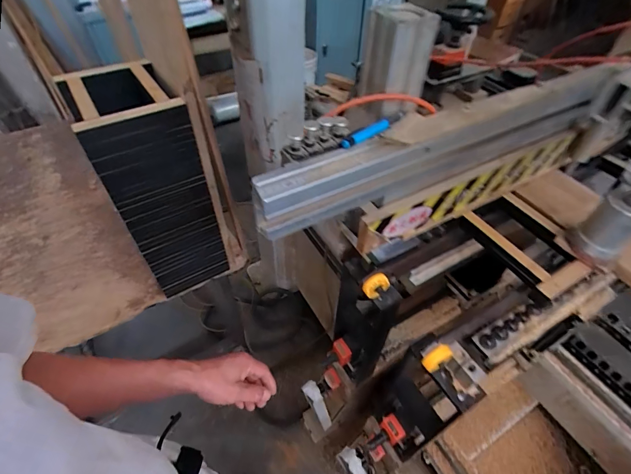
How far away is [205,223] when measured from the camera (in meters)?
0.87

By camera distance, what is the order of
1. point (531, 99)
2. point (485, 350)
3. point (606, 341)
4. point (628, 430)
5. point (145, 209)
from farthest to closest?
1. point (606, 341)
2. point (628, 430)
3. point (145, 209)
4. point (485, 350)
5. point (531, 99)

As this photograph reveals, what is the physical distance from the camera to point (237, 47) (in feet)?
3.48

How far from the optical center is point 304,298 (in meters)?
1.67

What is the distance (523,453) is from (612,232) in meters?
1.22

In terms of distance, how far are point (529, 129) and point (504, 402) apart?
1.25 meters

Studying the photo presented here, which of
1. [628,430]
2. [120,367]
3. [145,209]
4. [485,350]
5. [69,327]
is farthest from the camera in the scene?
[628,430]

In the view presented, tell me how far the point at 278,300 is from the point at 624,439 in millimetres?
1408

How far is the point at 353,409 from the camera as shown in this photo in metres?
1.30

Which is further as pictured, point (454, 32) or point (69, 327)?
point (69, 327)

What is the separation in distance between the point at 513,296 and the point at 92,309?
1.03 meters

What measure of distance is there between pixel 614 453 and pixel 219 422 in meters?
1.46

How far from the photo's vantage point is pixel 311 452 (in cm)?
131.8

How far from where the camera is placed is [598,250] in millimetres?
594

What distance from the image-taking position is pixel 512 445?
53.98 inches

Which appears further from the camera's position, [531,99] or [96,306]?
[96,306]

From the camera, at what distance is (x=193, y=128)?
69.0 centimetres

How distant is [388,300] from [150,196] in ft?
1.75

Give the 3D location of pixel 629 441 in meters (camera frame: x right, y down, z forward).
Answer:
(1.047, 0.681, 1.145)

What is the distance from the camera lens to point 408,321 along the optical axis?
1.05 metres

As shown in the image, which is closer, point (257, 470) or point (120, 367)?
point (120, 367)

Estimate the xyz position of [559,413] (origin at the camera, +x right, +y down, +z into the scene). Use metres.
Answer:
(0.965, 0.699, 1.358)

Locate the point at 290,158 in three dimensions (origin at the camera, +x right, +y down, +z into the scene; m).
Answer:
(-0.031, -0.099, 0.429)
